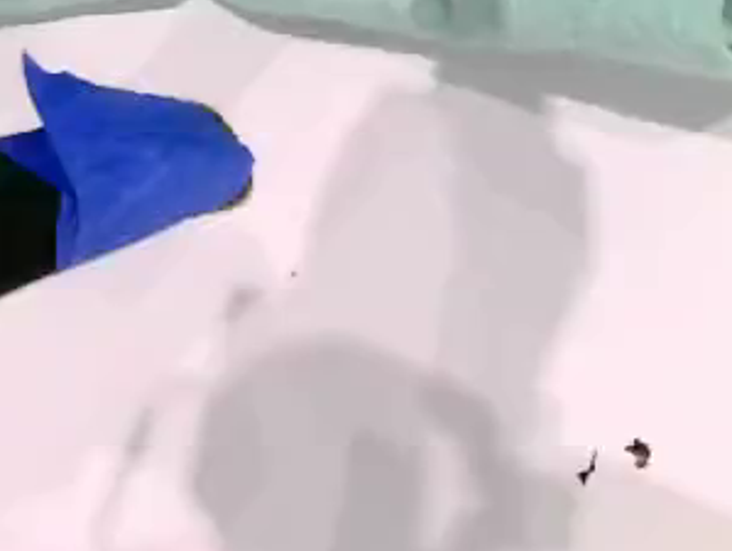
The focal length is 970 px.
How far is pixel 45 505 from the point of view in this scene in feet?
0.573

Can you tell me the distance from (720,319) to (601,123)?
27mm

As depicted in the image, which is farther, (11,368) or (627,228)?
(11,368)

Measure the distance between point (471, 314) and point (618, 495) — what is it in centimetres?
2.9

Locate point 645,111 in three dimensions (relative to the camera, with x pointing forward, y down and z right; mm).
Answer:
(118, -20, 33)

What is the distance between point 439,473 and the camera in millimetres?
132

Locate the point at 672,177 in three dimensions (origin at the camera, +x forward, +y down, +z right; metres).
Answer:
(0.117, -0.012, 0.036)

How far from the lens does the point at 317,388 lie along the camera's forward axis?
0.143m

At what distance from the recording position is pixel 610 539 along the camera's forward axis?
0.120 metres

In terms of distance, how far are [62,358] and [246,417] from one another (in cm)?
4.4

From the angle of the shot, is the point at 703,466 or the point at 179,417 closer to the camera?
the point at 703,466

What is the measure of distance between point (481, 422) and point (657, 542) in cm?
2.5

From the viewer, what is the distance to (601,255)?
0.121m

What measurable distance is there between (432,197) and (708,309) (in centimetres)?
3.8

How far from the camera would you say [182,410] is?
0.158 m

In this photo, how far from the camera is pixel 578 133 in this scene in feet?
0.400

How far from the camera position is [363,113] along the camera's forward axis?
13.7cm

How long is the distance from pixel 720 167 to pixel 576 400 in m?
0.033

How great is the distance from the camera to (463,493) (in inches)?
5.13

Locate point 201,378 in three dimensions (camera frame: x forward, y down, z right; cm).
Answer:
(15.6, 1.7, -2.7)
